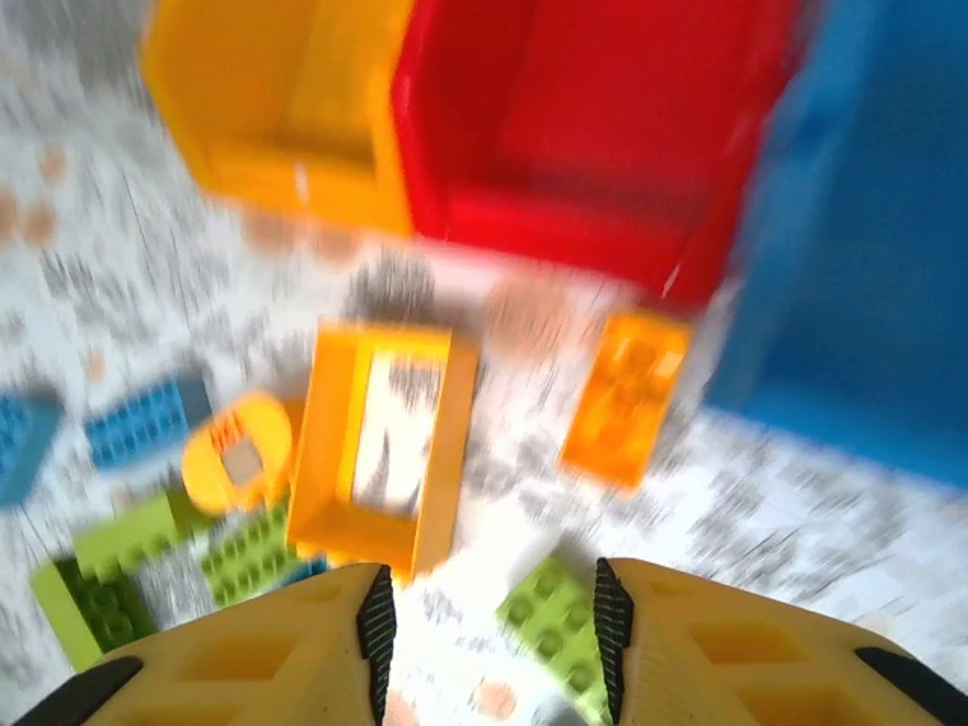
If the light green lego at column 112, row 548 were pushed sideways until it fit snugly against the orange lego at column 330, row 525, which way would it travel in the photo, right or left?
right

In a top-bottom mirrored copy of this photo, which side shows the orange lego at column 330, row 525, left or right?
left

Which side edge of the image is the light green lego at column 112, row 548 close to, right or left?
left

